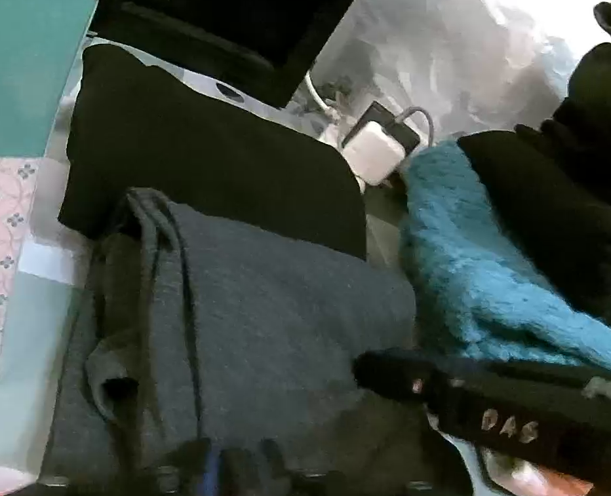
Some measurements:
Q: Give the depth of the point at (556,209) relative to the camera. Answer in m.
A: Around 0.290 meters.
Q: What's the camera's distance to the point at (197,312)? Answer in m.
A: Somewhere near 0.176 meters.
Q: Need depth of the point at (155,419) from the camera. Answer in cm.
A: Close to 14.5 centimeters.
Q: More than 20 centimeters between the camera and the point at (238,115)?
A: yep
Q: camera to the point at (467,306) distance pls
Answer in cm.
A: I'd estimate 26.8 centimeters.
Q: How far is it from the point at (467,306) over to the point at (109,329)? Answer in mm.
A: Around 191 millimeters.
